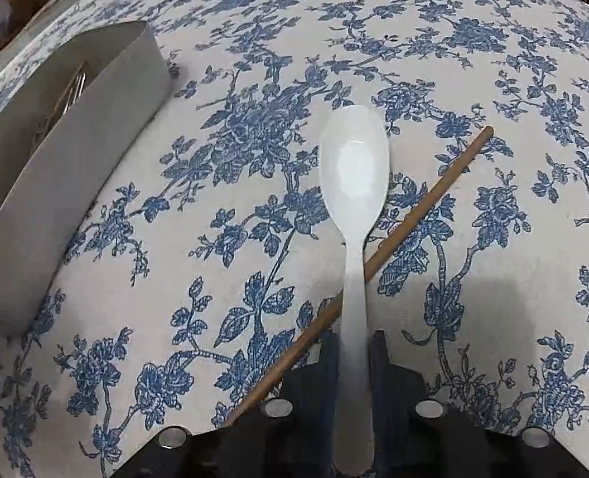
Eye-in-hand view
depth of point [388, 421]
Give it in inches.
Depth: 3in.
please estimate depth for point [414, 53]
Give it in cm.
20cm, roughly.
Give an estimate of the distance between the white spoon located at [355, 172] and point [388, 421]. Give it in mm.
Roughly 114mm.
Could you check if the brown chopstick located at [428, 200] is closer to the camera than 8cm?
Nope.
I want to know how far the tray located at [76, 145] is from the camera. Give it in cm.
Roughly 16cm.
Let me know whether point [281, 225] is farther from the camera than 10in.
Nope.
